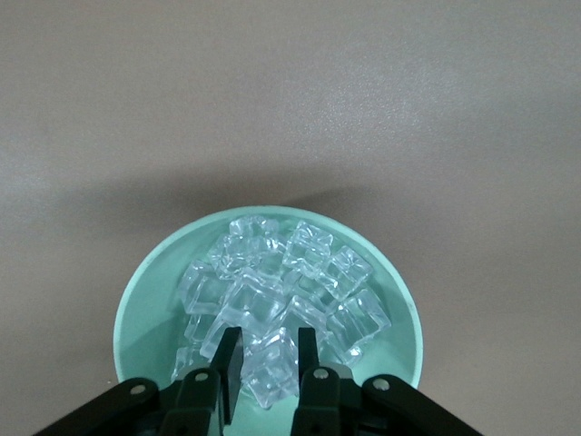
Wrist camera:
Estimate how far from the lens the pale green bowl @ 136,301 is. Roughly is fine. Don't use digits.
One hundred fifty-six millimetres
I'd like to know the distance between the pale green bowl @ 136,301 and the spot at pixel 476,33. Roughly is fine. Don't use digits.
Two hundred eight millimetres
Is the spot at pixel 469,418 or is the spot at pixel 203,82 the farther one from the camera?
The spot at pixel 469,418
